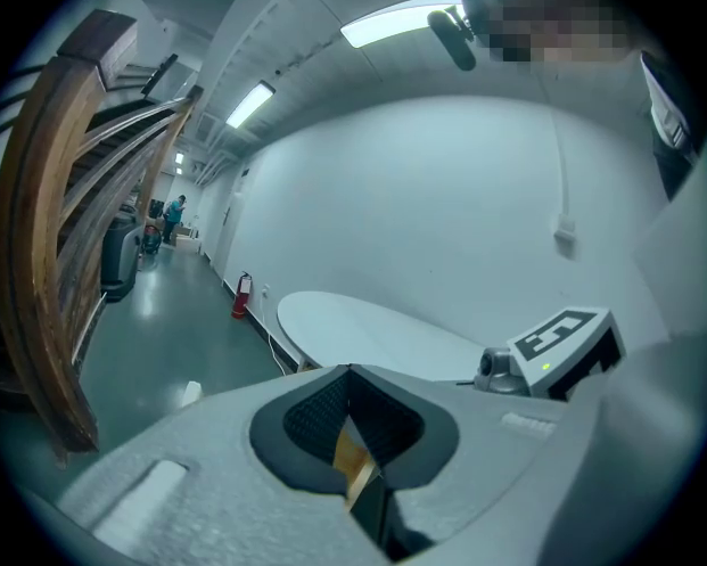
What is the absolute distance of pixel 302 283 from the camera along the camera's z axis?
1.21 m

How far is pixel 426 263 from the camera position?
2.499 feet

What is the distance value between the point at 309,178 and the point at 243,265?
1.27 meters

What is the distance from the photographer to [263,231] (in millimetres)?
1645

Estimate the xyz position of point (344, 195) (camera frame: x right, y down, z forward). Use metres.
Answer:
(-0.061, -0.591, 1.084)

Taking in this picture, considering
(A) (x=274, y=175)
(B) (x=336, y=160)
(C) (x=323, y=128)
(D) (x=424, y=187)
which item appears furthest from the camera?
(A) (x=274, y=175)

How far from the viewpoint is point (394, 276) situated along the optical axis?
33.14 inches

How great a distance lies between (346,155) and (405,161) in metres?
0.51

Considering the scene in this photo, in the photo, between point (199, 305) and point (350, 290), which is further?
point (199, 305)

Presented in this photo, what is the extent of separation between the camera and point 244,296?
5.138ft

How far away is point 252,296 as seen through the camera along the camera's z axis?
1627 millimetres

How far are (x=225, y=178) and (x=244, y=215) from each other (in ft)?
8.54

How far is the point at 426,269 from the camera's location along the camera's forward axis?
2.491 ft

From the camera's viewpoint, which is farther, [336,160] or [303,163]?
[303,163]

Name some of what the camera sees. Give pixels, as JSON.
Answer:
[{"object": "tan strip", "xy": [351, 457]}]

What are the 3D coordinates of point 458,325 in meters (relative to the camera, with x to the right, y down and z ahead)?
(0.444, 0.180, 0.658)

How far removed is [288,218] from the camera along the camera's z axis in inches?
55.58

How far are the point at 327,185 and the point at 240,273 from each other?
4.845 ft
